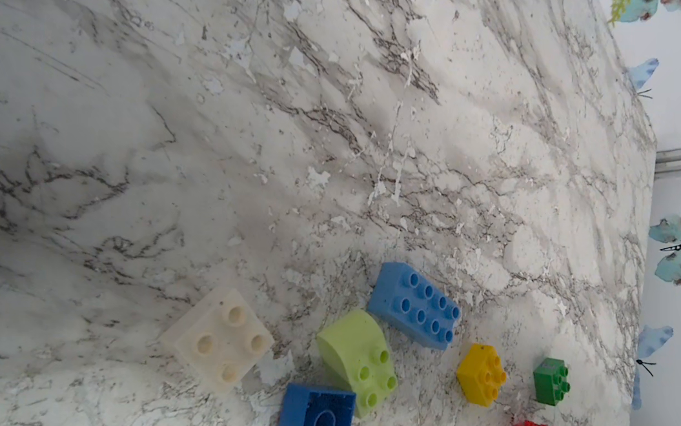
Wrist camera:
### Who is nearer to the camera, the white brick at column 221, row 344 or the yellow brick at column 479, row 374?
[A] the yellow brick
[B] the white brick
[B]

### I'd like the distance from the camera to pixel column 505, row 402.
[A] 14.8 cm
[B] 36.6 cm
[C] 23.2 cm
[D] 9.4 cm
[B]

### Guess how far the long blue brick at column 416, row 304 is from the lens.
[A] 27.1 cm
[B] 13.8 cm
[A]

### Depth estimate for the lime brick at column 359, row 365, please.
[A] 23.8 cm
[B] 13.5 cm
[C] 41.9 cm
[A]

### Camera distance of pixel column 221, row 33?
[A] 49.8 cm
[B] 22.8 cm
[B]

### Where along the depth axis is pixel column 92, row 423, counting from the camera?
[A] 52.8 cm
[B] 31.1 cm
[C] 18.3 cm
[C]

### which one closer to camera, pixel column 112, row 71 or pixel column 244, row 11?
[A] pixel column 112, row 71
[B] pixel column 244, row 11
[A]

